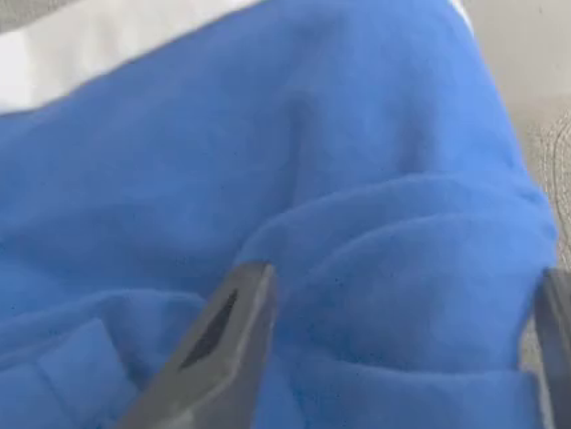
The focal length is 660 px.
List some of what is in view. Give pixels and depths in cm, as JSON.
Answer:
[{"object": "garment", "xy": [59, 211], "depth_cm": 12.6}]

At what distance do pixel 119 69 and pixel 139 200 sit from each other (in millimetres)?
26

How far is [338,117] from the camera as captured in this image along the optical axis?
0.364 ft

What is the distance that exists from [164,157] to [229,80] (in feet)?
0.06

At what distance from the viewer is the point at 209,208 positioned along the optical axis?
0.12 m

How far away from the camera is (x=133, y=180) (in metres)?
0.12

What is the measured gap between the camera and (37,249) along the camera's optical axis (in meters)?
0.13

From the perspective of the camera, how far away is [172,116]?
124 millimetres

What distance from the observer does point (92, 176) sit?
0.413ft

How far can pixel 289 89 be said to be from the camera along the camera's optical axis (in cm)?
11.8

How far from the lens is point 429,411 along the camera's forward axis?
0.314 feet

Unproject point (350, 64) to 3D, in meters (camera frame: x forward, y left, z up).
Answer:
(0.112, -0.011, 0.026)

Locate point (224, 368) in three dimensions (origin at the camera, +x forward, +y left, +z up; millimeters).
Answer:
(85, 7, -19)
